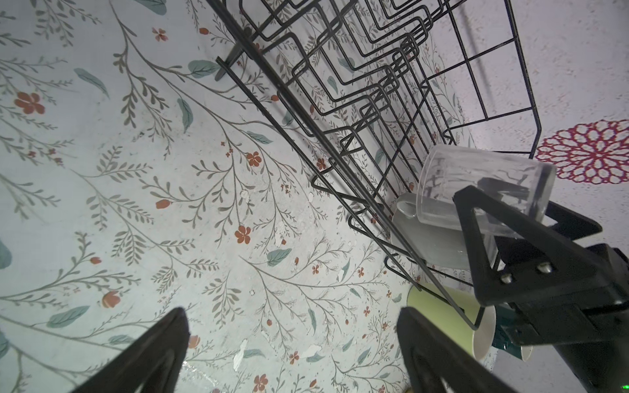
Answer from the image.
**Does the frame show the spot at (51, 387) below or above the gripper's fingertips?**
The spot at (51, 387) appears below the gripper's fingertips in the frame.

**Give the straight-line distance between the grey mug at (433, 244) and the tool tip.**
Around 0.253 m to the grey mug at (433, 244).

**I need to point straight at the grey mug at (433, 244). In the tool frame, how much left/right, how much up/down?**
It's 0.177 m right and 0.090 m down.

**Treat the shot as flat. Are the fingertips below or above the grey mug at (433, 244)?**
The fingertips appear below the grey mug at (433, 244) in the shot.

